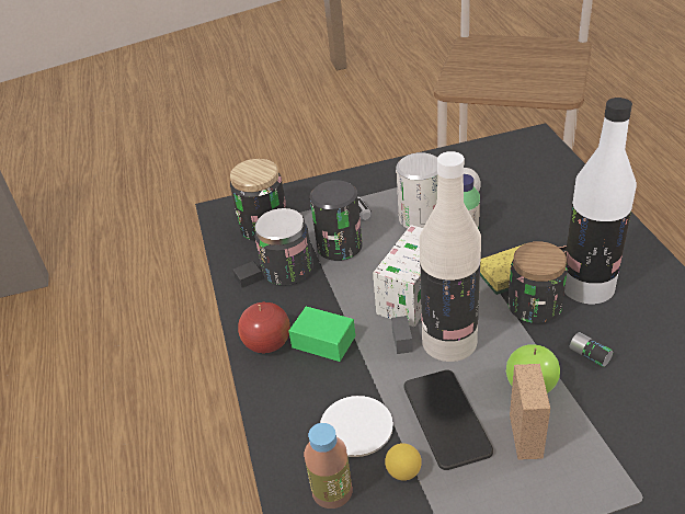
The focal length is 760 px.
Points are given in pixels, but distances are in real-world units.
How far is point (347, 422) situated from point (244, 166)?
0.48 m

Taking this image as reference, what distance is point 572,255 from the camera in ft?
3.49

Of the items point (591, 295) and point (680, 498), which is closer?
point (680, 498)

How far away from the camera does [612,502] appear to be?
2.780 ft

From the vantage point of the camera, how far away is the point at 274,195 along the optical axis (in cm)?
122.2

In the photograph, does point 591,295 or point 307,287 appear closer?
point 591,295

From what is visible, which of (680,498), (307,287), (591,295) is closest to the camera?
(680,498)

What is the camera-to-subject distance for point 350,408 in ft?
3.21

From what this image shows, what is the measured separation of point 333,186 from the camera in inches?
46.40

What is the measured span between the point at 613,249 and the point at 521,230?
221mm

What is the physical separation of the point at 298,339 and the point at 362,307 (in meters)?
0.12

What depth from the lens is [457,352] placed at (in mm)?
1018

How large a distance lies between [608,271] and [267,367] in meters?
0.49

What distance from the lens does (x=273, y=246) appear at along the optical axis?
1132mm

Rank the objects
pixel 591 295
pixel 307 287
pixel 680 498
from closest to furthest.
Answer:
pixel 680 498 → pixel 591 295 → pixel 307 287

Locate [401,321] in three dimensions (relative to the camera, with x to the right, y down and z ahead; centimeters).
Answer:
(8.3, 9.0, 105.8)

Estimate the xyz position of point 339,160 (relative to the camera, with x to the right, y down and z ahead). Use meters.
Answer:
(-0.013, -0.367, 2.905)

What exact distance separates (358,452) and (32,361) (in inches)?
63.35

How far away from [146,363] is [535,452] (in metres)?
1.52

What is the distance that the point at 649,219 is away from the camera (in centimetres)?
247.0

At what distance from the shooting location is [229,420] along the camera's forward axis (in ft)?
6.54

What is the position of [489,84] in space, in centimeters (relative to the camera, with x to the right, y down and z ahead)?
(44.2, -51.7, 230.2)
